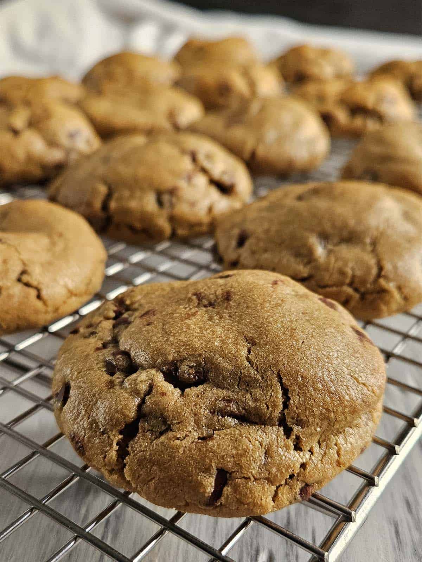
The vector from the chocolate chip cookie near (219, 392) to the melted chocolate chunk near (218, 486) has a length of 0.023 m.
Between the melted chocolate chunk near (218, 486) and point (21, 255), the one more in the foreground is the melted chocolate chunk near (218, 486).
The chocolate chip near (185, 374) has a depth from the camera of 0.216 m.
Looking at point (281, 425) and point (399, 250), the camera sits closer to point (281, 425).
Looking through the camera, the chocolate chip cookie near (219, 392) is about 0.213 m away.
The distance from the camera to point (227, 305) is 0.232 m.
